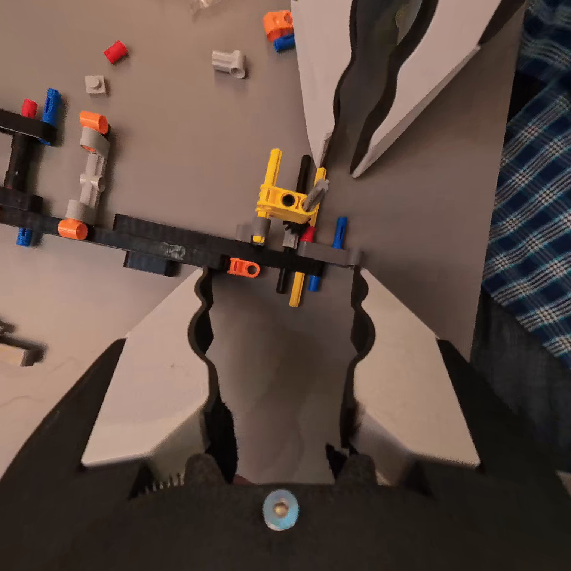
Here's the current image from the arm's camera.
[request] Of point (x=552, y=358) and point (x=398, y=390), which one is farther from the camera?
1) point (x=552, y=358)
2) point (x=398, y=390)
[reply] 1)
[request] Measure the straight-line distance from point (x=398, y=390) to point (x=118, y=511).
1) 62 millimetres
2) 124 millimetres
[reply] 1)
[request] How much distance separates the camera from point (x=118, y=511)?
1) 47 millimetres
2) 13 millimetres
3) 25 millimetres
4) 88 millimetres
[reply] 1)
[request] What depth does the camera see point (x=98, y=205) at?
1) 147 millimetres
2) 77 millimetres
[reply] 1)
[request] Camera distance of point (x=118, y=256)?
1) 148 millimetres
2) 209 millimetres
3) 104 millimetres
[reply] 1)
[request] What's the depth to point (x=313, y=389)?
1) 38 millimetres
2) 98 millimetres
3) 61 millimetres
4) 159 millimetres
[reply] 4)
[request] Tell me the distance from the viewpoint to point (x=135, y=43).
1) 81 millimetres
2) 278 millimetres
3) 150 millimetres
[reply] 3)
